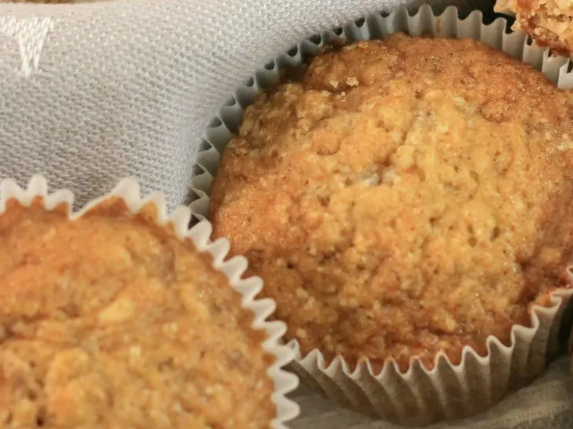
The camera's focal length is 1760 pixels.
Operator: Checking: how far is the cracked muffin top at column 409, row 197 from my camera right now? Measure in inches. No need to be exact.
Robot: 12
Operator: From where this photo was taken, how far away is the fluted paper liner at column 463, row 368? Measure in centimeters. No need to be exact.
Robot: 30
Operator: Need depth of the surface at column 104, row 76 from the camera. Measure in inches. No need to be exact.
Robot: 12
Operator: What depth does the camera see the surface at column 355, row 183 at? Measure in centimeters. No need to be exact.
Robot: 30
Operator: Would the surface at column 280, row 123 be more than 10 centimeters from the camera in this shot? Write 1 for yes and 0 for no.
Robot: 1
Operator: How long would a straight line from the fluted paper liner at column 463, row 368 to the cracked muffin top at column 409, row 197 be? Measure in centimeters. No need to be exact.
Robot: 3
